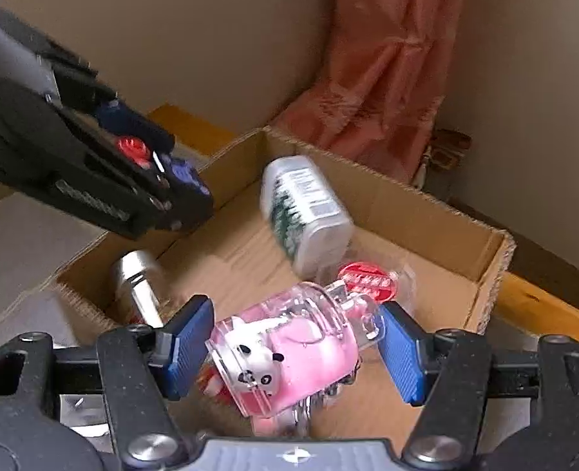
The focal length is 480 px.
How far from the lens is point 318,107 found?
91.2 centimetres

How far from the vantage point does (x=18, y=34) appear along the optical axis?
7.83 inches

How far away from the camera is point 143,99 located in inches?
24.76

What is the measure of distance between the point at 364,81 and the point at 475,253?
1.829 ft

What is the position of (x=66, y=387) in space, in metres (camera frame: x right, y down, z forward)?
(-0.048, 0.033, 0.091)

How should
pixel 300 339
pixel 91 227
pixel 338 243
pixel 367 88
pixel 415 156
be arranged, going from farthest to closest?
pixel 415 156 → pixel 367 88 → pixel 91 227 → pixel 338 243 → pixel 300 339

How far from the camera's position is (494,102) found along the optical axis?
106.3 cm

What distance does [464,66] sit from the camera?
1.056 m

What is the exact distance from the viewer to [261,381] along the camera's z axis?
4.86 inches

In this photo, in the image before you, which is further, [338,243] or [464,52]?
[464,52]

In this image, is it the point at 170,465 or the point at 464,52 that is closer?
the point at 170,465

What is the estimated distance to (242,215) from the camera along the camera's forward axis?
17.38 inches

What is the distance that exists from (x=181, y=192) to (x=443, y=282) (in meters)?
0.273

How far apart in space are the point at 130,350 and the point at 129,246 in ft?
0.901

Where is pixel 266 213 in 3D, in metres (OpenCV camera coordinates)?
(-0.021, -0.019, 0.423)

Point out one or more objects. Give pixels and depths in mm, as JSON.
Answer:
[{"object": "silver cylinder", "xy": [138, 281], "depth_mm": 324}]

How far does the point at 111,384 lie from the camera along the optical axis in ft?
0.248

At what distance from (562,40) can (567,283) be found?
0.653 meters
